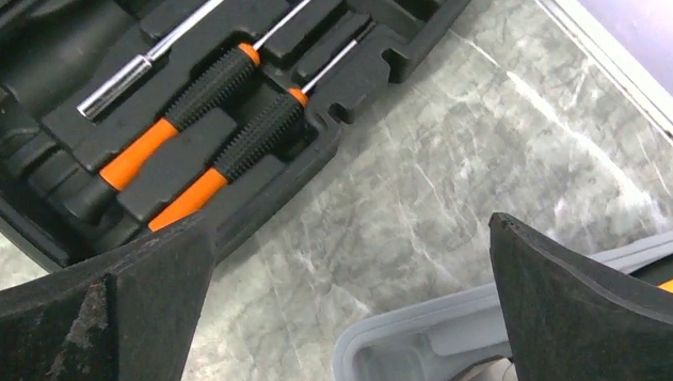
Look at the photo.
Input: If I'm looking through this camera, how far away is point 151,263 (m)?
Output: 0.112 metres.
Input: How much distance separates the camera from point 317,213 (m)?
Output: 0.203 metres.
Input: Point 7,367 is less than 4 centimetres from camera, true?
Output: No.
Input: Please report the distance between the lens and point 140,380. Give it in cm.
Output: 10.9 centimetres.
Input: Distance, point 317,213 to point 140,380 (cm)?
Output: 10.6 centimetres.
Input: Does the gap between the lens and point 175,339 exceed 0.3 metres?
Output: No.
